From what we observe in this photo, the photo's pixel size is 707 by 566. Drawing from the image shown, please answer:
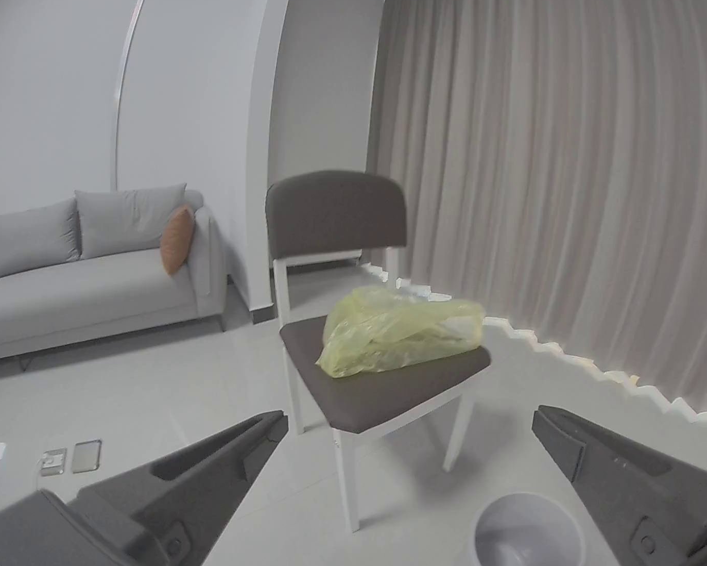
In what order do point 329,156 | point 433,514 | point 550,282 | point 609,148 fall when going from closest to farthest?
1. point 433,514
2. point 609,148
3. point 550,282
4. point 329,156

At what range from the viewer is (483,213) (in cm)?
150.7

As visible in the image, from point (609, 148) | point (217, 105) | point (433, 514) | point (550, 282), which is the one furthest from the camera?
point (217, 105)

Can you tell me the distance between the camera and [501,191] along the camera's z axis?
53.05 inches

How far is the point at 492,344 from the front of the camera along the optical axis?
1.32 m

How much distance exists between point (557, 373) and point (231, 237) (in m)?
1.97

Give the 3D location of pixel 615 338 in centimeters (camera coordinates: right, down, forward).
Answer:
(123.8, 27.7, 88.5)

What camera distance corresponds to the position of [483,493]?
0.58m

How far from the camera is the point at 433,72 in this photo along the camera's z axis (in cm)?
157.3

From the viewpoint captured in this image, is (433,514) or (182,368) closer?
(433,514)

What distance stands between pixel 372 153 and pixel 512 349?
6.619 feet

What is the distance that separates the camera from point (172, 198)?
4.953 ft

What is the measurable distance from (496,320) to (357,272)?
1.31 metres

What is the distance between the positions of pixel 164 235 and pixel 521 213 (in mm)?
1868

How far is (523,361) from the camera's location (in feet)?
3.77

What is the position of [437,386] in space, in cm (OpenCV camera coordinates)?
(14.7, 18.7, 44.5)

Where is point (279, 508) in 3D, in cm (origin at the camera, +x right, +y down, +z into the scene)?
(-22.2, 59.3, 58.5)

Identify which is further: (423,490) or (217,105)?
(217,105)

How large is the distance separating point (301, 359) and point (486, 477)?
2.147ft

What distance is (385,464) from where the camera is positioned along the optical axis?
713mm

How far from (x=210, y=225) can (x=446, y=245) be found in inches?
57.03

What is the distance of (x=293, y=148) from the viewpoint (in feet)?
6.65

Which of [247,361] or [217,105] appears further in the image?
[217,105]
